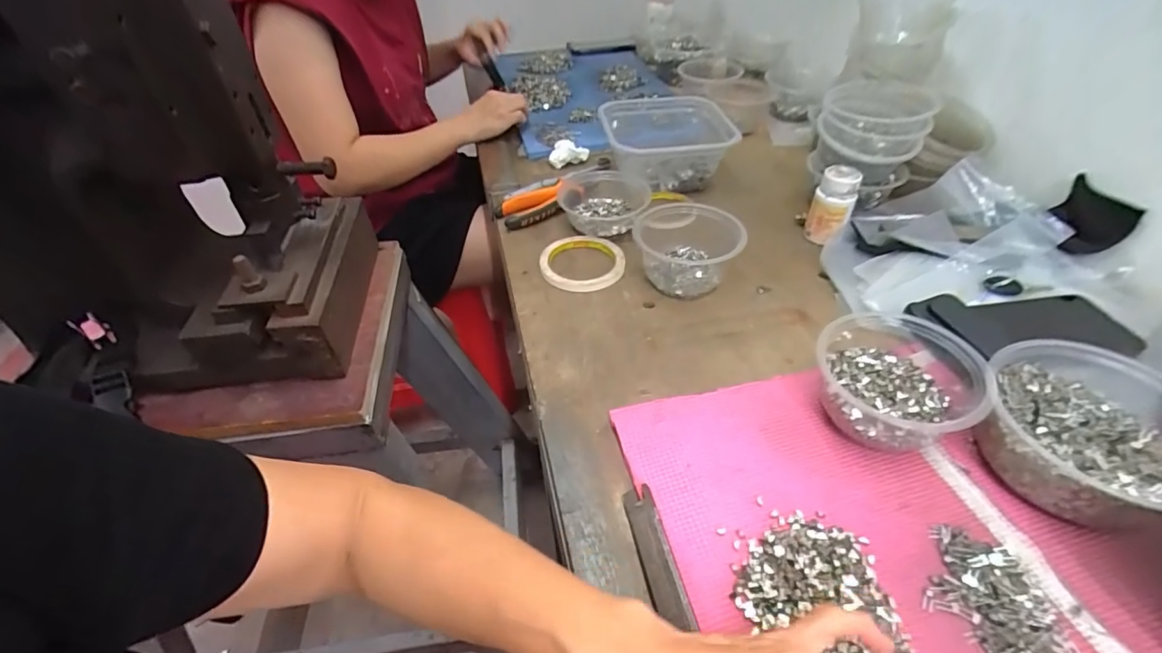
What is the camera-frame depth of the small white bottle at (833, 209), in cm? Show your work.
Edges: (846, 165), (819, 245)
True size parallel to the image plane ≈ 9.8 cm
Size in the image = sqrt((846 - 819)^2 + (245 - 165)^2) = 84 px
Focal length ≈ 510 px
Distance from the camera = focal length * true size / size in the image = 510 * 9.8 / 84 = 59.5 cm
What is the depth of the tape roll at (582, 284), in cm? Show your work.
Edges: (539, 264), (625, 264)
True size parallel to the image plane ≈ 10.0 cm
Size in the image = 625 - 539 = 86 px
Distance from the camera = focal length * true size / size in the image = 510 * 10.0 / 86 = 59.3 cm
